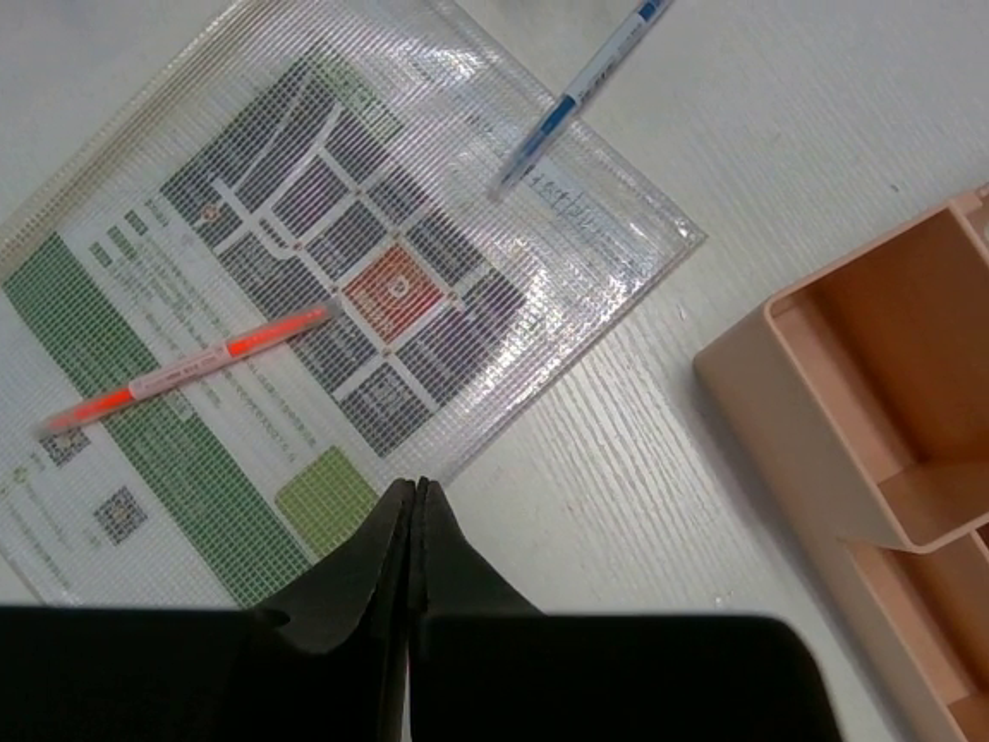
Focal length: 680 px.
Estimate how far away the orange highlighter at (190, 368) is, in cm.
31.8
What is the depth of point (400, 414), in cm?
29.2
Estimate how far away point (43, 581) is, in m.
0.30
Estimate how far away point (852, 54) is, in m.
0.29
